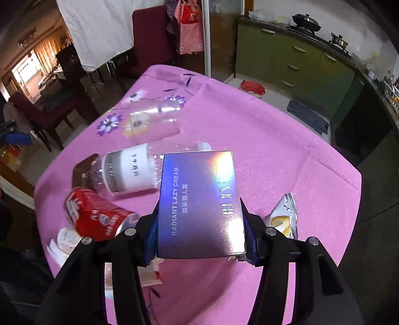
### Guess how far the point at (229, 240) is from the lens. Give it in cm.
8.1 centimeters

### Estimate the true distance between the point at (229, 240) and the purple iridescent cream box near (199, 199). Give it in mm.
31 millimeters

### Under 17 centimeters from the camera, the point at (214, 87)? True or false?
false

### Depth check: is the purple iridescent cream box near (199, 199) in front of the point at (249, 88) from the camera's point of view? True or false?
true

